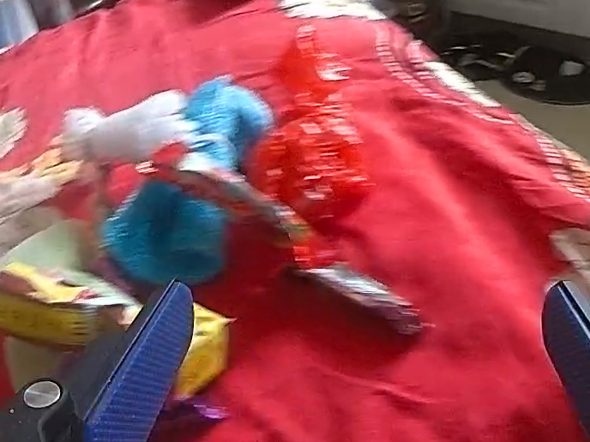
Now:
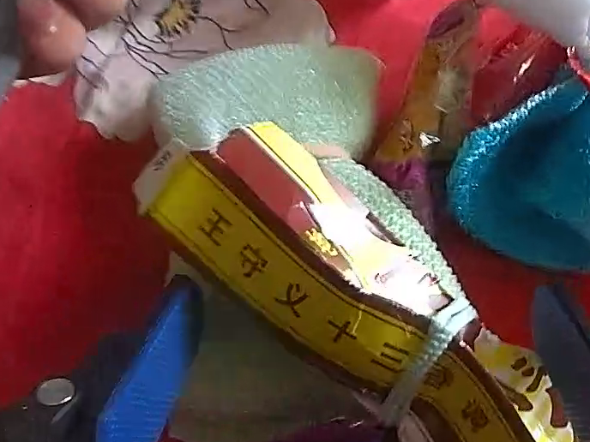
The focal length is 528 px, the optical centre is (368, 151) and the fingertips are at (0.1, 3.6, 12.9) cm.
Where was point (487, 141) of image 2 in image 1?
[118, 229]
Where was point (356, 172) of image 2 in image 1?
[72, 274]
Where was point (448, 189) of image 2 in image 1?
[121, 263]
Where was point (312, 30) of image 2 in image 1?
[52, 224]
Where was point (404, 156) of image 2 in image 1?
[96, 259]
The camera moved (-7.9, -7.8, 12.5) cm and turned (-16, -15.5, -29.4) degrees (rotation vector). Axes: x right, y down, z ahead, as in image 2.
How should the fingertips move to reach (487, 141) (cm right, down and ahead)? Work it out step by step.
In image 1: (118, 229)
Lens distortion: too large to triangulate
Estimated depth ≈ 14.1 cm
Right of the camera = (x - centre x) × depth / focal length = (487 - 368) × 14.1 / 528 = 3.2 cm
Down from the camera = (y - centre y) × depth / focal length = (141 - 151) × 14.1 / 528 = -0.3 cm
Offset = (right, down, depth) - fingertips = (3.2, -0.3, 14.1) - (0.1, 3.6, 12.9) = (3.1, -3.9, 1.2) cm
Between the fingers? no
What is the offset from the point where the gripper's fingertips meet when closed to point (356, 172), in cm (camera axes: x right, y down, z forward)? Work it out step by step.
In image 1: (72, 274)
Lens distortion: noticeable, but triangulation still works here
Without the rotation = (72, 274) rotated by (16, 15.5, 29.4) degrees = (248, 14)
Parallax in y = 14 - 172 = -158 px
Pixels from centre = 14 - 151 = -137 px
Depth = (focal length × move down - pixels from centre × move ahead) / parallax = (528 × (-7.8) - (-137) × 12.5) / (-158) = (-4118.4 - (-1712.5)) / (-158) = -2405.9 / (-158) = 15.2 cm
Right of the camera = (x - centre x) × depth / focal length = (356 - 368) × 15.2 / 528 = -0.3 cm
Down from the camera = (y - centre y) × depth / focal length = (172 - 151) × 15.2 / 528 = 0.6 cm
Offset = (right, down, depth) - fingertips = (-0.3, 0.6, 15.2) - (0.1, 3.6, 12.9) = (-0.4, -3.0, 2.3) cm
Between the fingers? no
